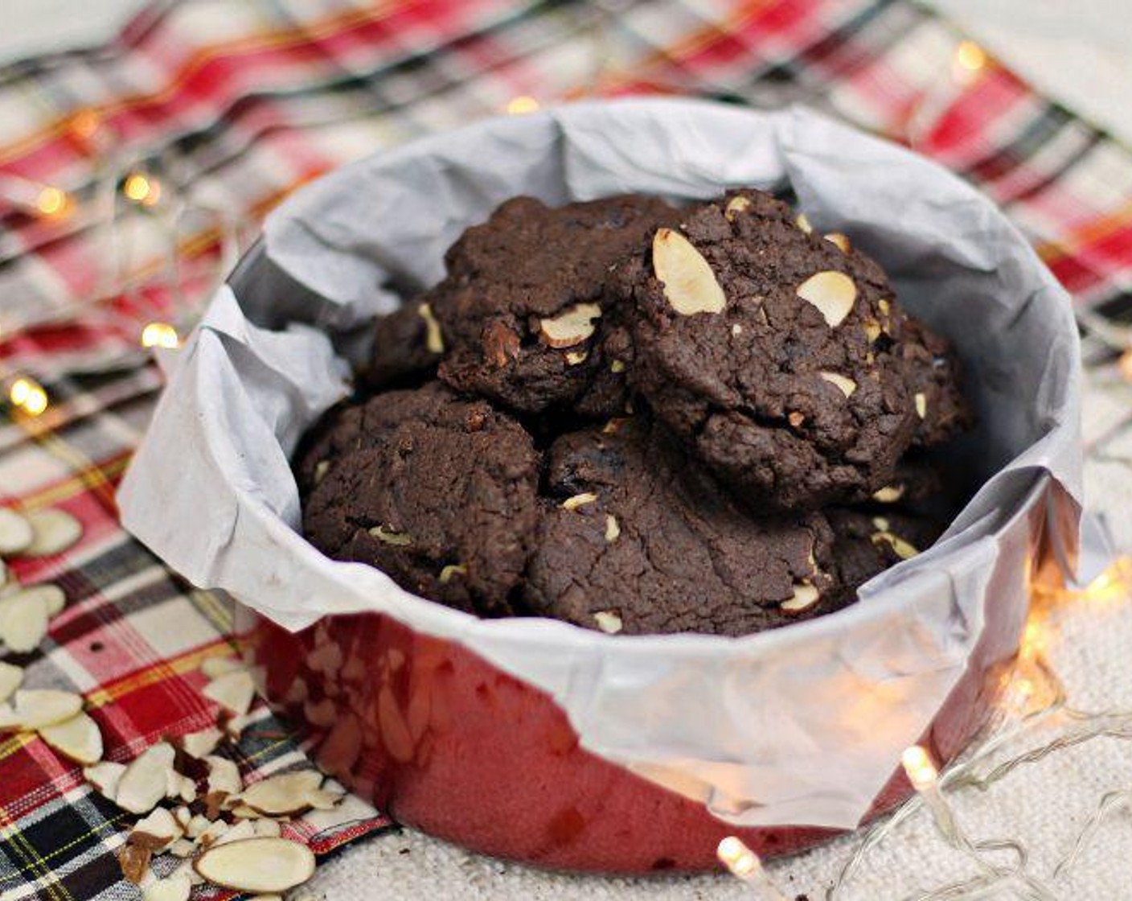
Can you tell how far the stack of chocolate cookies seen at 644,421 is from the camera, in cm? -> 43.5
The chocolate cookie seen at 772,354 is how far from the scattered sliced almond seen at 257,865, in cm? -> 13.6
Tell me if the chocolate cookie seen at 772,354 would slide into a 10 centimeters opening without touching the sides. True or false? -> true
distance from camera to the scattered sliced almond seen at 257,865, in cm? -> 43.1
What size is the stack of chocolate cookies seen at 644,421 along its longest edge, in cm? -> 12.3
What's the camera depth reading for the chocolate cookie seen at 772,354, in cm? -> 42.0
Guess the length of the scattered sliced almond seen at 257,865. (in cm) -> 2.3
The scattered sliced almond seen at 257,865 — how wide is it in reality, in cm? -> 1.0
